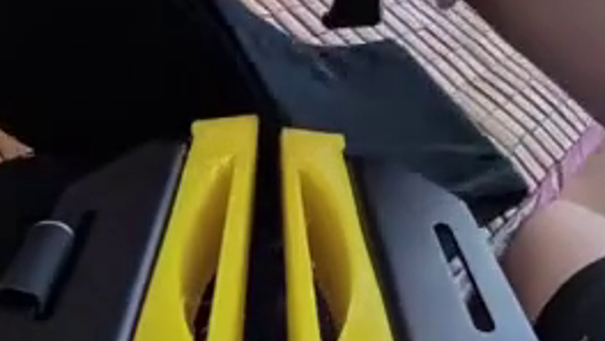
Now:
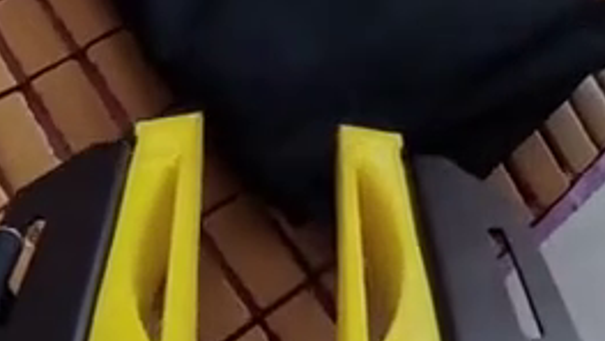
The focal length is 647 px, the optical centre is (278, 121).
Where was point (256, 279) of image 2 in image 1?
out of view
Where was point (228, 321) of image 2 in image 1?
out of view
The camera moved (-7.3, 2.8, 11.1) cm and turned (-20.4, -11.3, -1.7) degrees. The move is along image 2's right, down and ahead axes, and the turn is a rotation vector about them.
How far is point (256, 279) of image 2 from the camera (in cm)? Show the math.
Match in image 1: out of view, so can't triangulate
Depth: about 24.4 cm
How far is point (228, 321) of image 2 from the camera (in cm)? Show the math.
Match in image 1: out of view, so can't triangulate
Depth: about 23.6 cm
